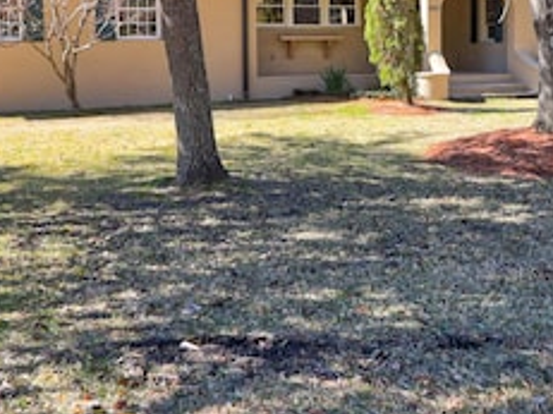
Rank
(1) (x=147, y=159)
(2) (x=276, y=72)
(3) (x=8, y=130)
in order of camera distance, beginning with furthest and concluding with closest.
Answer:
(2) (x=276, y=72)
(3) (x=8, y=130)
(1) (x=147, y=159)

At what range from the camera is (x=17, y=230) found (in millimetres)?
7328

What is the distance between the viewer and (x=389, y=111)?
51.1 feet

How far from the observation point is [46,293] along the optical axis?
5.64 m

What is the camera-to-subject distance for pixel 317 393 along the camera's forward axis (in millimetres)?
3957

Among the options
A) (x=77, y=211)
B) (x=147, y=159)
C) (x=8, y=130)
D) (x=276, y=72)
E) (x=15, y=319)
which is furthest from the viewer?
(x=276, y=72)

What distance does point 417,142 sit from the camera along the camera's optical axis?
11520 mm

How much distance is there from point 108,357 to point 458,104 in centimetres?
1319

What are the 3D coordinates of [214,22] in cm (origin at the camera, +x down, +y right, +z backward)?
(-365, -122, -1836)

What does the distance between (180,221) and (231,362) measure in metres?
3.08

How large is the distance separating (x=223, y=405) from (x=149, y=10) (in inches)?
602

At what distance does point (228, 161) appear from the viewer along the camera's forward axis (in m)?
10.3

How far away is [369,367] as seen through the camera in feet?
13.8

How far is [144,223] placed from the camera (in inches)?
288

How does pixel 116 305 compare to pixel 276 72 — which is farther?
pixel 276 72

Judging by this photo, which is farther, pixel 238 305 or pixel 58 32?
pixel 58 32

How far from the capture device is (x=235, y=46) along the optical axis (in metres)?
18.7

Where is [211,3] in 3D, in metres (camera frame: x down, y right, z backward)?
(-4.01, -1.26, -18.26)

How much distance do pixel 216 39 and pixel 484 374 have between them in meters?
15.1

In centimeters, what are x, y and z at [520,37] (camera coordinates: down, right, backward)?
(-358, 516, -1907)

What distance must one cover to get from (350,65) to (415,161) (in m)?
10.5

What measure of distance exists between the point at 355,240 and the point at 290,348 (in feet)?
6.90
